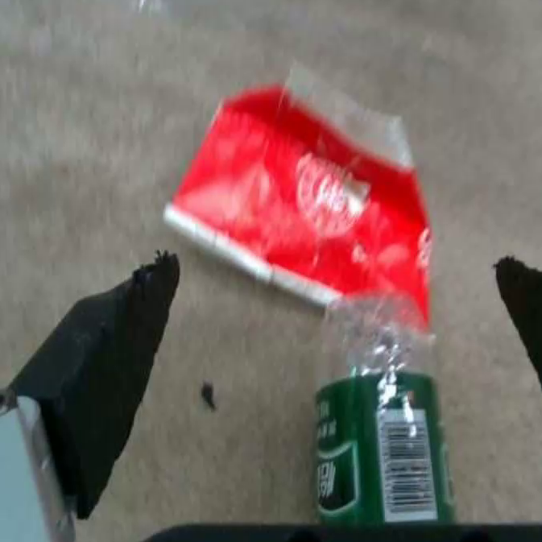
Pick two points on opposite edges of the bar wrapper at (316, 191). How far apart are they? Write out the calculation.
Real size ≈ 16.1 cm
Edges: (206, 135), (429, 250)
Size in pixels = √((429 − 206)² + (250 − 135)²) = 251 px
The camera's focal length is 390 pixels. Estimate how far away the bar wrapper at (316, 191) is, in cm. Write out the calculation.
Distance from the camera = focal length × real size ÷ size in pixels = 390 × 16.1 ÷ 251 = 25.0 cm
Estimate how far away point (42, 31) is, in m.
0.292
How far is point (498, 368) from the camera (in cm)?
26.9
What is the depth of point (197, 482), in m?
0.199
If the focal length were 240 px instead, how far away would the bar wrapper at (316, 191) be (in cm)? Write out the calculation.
Distance from the camera = focal length × real size ÷ size in pixels = 240 × 16.1 ÷ 251 = 15.4 cm
